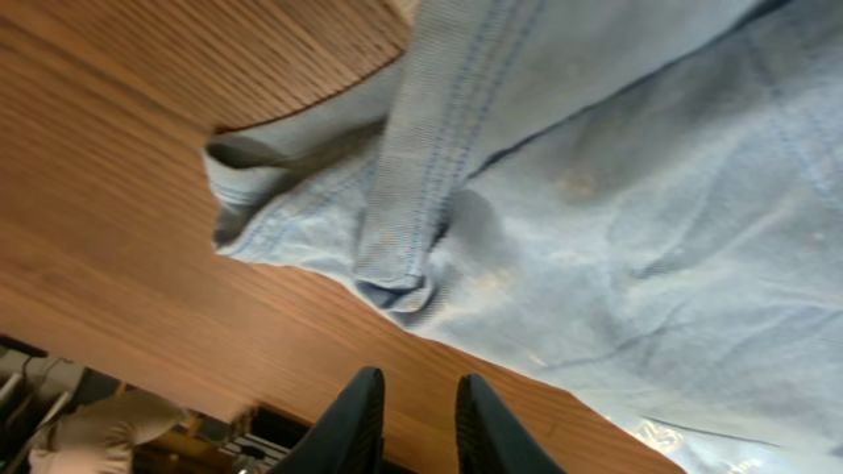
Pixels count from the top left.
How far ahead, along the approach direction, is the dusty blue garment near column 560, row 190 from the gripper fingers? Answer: Approximately 4.1 cm.
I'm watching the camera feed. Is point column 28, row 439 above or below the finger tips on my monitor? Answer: In the photo, point column 28, row 439 is below the finger tips.
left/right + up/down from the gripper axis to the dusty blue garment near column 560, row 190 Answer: Go 3.9 cm right and 3.2 cm up.
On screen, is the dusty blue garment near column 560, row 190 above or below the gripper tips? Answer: The dusty blue garment near column 560, row 190 appears above the gripper tips in the 2D image.
